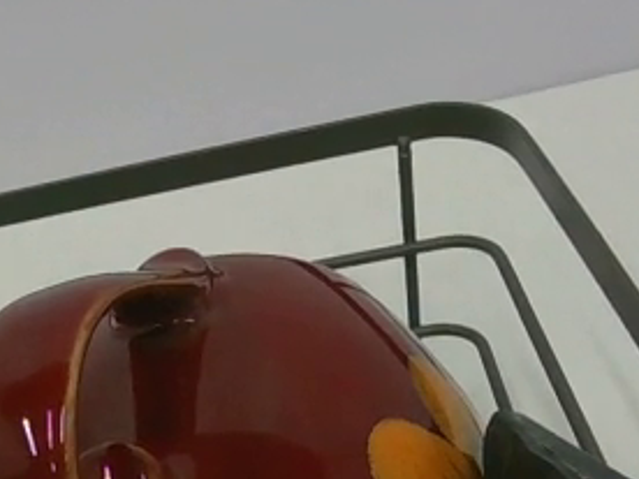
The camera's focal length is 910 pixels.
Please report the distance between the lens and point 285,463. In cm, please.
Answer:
around 11.3 cm
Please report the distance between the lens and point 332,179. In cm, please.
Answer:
around 42.6 cm
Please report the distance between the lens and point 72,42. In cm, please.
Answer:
around 42.8 cm
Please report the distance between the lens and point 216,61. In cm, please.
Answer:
around 44.4 cm
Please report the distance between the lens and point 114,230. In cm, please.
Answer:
around 42.6 cm
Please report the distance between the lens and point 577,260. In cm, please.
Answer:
around 35.2 cm
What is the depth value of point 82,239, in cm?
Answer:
around 42.4 cm
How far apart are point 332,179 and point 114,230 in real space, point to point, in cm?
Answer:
around 10.5 cm
